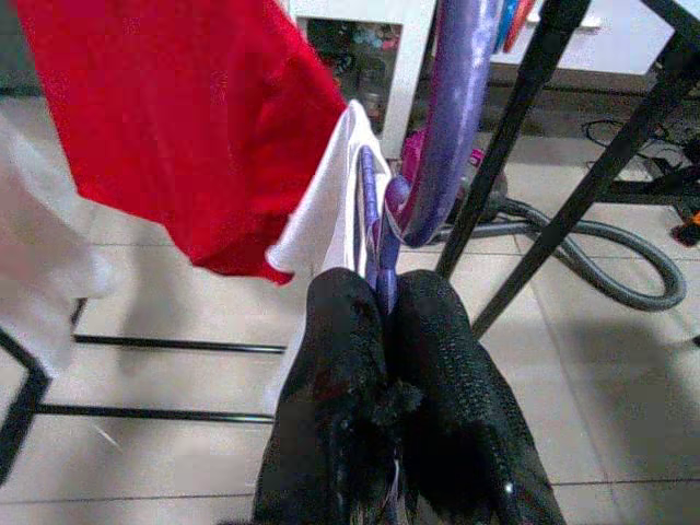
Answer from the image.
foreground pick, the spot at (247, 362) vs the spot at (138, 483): the spot at (138, 483)
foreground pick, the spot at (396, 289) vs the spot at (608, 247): the spot at (396, 289)
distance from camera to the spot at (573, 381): 908 mm
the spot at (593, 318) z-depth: 1002 mm
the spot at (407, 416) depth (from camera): 63 mm
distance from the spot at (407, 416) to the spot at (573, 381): 986 mm
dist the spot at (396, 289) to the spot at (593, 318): 1074 mm
